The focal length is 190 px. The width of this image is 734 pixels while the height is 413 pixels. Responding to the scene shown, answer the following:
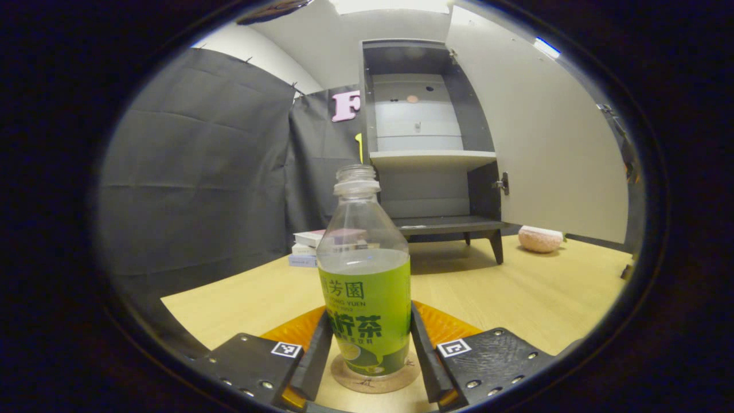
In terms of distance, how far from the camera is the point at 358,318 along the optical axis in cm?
9.0

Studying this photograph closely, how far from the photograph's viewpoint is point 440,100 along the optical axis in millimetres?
672

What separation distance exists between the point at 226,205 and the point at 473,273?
105.3 centimetres

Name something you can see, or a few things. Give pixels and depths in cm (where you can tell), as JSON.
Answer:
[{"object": "wooden table", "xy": [516, 298]}, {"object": "round cork coaster", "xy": [395, 381]}, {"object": "white plush ring-shaped toy", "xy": [540, 239]}, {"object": "grey cabinet", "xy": [424, 155], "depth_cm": 41.1}, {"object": "clear bottle", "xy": [367, 287]}]

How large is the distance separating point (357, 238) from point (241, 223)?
3.164 feet

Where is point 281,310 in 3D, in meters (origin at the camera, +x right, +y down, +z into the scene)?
(-0.156, 0.211, 0.263)

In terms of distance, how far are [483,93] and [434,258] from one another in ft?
1.964

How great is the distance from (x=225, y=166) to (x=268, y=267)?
655 mm

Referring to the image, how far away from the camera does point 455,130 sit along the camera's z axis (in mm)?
674

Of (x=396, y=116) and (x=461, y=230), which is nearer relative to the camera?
(x=461, y=230)

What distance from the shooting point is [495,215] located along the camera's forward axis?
40.7 cm

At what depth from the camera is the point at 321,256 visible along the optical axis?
0.105 meters

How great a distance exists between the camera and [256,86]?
0.839 meters

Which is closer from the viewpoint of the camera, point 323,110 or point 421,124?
point 421,124

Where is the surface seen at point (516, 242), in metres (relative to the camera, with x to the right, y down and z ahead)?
(0.587, 0.146, 0.529)

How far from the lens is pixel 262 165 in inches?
38.29

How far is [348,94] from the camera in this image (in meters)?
1.261
